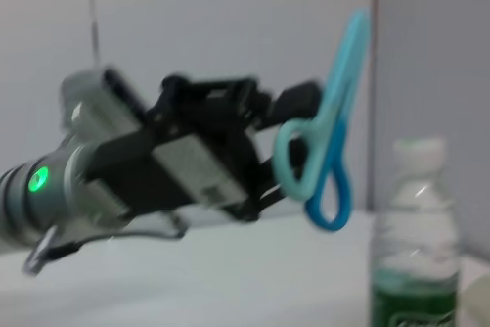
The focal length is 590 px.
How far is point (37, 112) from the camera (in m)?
0.799
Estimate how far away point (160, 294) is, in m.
0.631
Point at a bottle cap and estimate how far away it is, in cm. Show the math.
Position in the image: (417, 156)
Opposite edges: (419, 139), (421, 174)
Size in pixels = sqrt((421 - 419)^2 + (174 - 139)^2) = 35 px
Real size ≈ 2.3 cm
Distance = focal length * real size / size in pixels = 590 * 2.3 / 35 = 38.8 cm
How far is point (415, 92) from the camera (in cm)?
78.8
